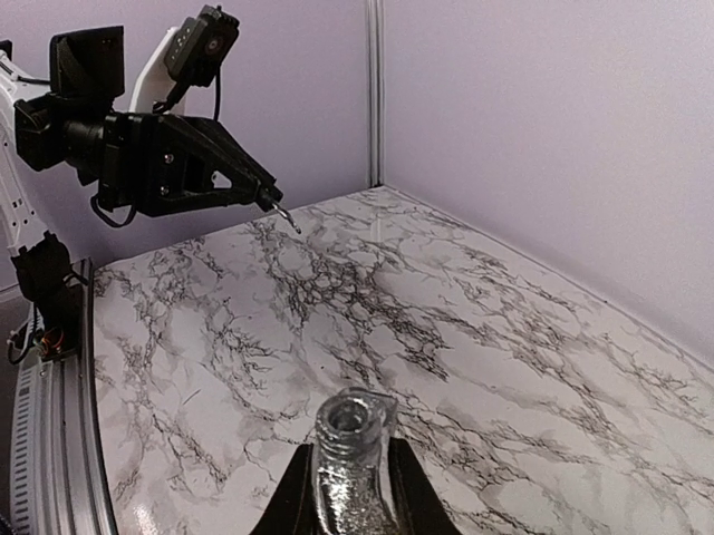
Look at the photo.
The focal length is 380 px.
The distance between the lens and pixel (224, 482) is 31.3 cm.
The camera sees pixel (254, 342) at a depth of 48.3 cm.
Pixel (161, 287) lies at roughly 59.9 cm from the camera.
